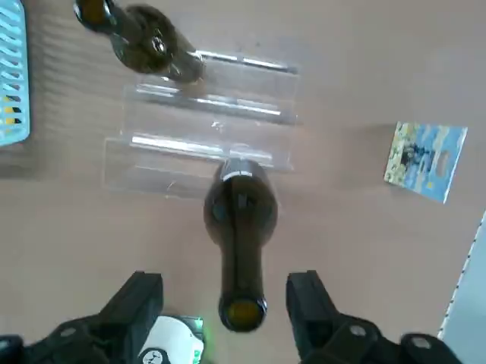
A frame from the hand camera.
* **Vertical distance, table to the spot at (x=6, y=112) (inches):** 2.6
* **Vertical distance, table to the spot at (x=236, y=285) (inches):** 16.8
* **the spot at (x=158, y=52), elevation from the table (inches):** 9.7
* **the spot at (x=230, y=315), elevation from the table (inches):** 17.3
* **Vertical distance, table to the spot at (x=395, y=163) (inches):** 1.0
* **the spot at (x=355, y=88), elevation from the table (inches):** 0.0
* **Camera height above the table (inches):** 23.0
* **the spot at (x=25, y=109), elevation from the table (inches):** 0.7
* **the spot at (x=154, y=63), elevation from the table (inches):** 9.5
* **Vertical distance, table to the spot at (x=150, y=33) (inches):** 10.1
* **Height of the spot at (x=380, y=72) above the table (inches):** 0.0
